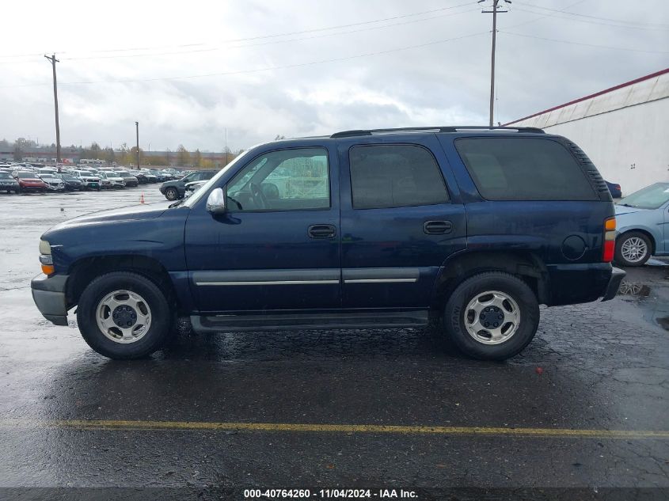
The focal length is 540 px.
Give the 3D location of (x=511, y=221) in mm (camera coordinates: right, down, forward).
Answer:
(1495, -247, 4582)

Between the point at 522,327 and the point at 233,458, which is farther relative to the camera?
the point at 522,327

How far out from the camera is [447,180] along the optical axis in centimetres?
465

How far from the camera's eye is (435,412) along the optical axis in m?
3.76

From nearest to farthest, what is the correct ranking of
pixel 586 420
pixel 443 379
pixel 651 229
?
pixel 586 420
pixel 443 379
pixel 651 229

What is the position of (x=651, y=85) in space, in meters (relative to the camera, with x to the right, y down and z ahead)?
(13.71, -7.13, 23.52)

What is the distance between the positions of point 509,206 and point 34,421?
395 cm

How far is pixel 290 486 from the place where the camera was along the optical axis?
114 inches

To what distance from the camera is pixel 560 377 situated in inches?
173

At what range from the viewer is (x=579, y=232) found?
4613mm

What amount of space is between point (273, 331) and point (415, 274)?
1298mm

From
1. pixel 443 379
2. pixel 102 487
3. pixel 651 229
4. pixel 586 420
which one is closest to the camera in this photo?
pixel 102 487

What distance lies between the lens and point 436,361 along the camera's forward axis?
4773 millimetres

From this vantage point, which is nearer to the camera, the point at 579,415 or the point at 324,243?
the point at 579,415

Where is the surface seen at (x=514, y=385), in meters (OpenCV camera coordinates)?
(1.40, 1.06, 4.24)

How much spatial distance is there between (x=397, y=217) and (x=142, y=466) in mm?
2656

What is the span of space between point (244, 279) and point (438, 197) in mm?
1784

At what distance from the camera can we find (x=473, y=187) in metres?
4.64

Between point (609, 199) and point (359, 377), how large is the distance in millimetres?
2620

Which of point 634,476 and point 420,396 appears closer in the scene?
point 634,476

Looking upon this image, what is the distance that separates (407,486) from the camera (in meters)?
2.90

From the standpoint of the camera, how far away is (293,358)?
4.89 metres

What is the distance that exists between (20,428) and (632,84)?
28.5 meters
